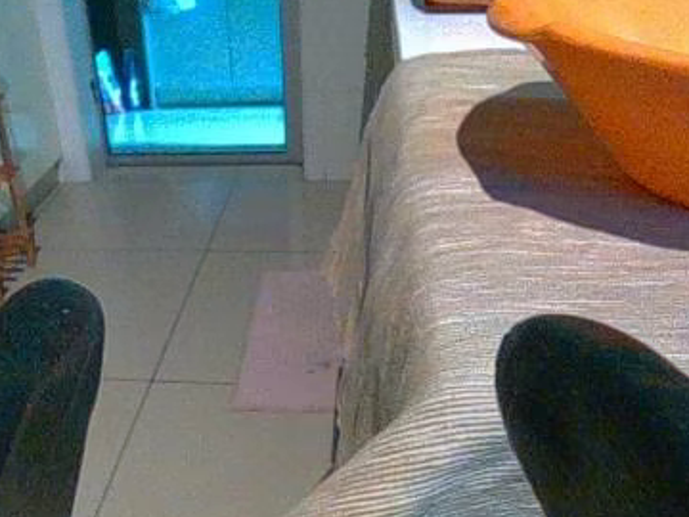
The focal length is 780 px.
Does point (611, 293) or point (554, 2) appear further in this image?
point (554, 2)

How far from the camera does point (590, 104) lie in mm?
249

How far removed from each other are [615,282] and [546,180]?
0.075 m

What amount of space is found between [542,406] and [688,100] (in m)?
0.140

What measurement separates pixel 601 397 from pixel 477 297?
128mm

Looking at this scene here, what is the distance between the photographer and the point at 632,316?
204 millimetres

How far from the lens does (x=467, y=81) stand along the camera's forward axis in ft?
1.336

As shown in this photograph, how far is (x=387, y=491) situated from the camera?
0.570ft

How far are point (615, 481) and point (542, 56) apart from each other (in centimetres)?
18.0

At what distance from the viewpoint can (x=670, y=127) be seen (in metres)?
0.227

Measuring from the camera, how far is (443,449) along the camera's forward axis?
17.4cm

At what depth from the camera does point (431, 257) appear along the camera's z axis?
23.8cm

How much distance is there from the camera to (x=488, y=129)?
0.340 meters

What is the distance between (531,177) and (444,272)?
79 mm

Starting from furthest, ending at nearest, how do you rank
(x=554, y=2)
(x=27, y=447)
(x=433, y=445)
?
(x=554, y=2) → (x=433, y=445) → (x=27, y=447)

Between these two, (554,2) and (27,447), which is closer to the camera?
(27,447)

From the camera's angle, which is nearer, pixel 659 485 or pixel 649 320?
pixel 659 485

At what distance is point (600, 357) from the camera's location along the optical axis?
9.1 centimetres

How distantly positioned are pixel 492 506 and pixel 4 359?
13.5 cm

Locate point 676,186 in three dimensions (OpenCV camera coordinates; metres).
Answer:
(0.102, -0.022, 0.257)

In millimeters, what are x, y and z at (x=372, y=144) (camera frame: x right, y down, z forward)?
(14, -60, 417)

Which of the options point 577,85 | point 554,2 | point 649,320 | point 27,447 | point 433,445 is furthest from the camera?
point 554,2

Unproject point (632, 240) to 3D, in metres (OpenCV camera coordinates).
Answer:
(0.085, -0.005, 0.243)
